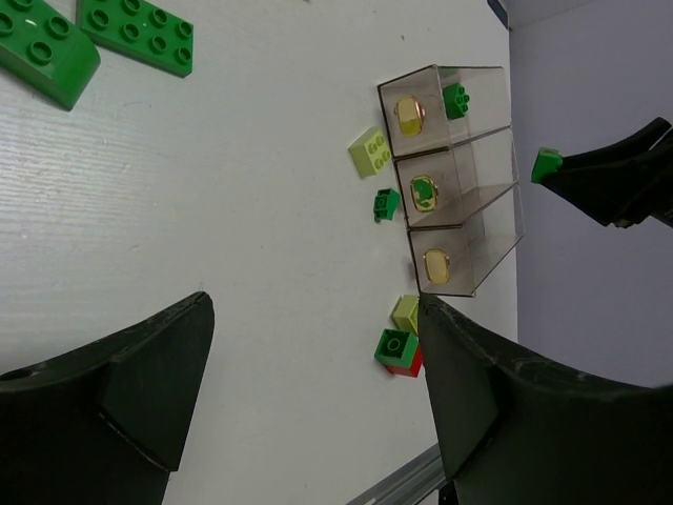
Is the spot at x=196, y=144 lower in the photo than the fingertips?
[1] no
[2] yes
1
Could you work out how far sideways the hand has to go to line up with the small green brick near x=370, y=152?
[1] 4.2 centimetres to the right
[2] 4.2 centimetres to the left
1
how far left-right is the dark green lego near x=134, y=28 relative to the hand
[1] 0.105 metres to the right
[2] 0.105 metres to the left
2
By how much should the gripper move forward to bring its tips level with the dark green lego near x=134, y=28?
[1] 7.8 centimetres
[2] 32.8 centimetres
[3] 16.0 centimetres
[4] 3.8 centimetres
3
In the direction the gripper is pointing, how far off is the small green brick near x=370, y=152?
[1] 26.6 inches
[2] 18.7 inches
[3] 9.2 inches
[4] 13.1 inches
3
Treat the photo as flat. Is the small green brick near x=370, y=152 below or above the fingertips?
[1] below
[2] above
2
